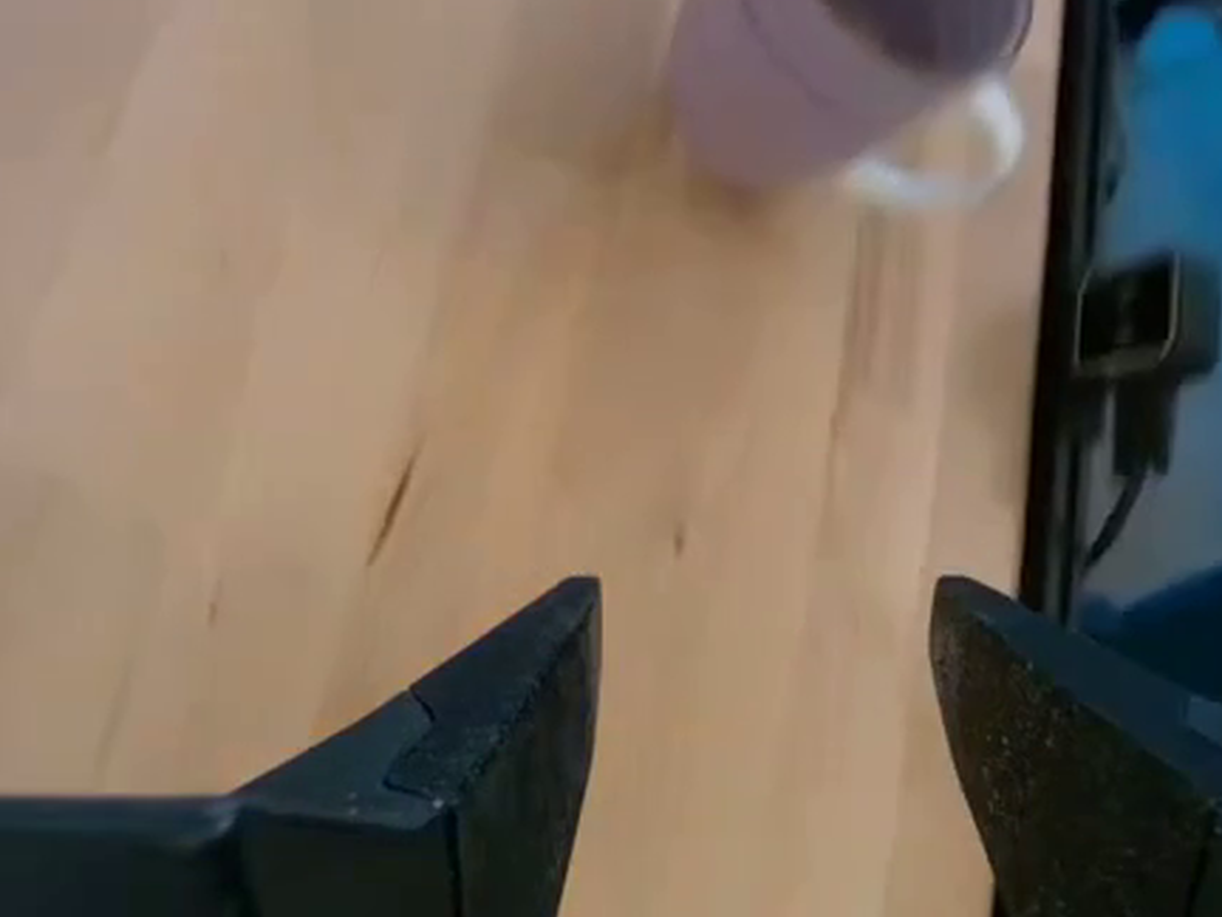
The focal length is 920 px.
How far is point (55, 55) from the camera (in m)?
0.244
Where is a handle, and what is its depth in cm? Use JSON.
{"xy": [900, 188], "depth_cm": 36.4}
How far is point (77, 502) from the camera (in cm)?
22.8
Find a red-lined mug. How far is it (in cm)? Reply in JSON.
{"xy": [844, 26], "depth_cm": 23.0}
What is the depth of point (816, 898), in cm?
29.4
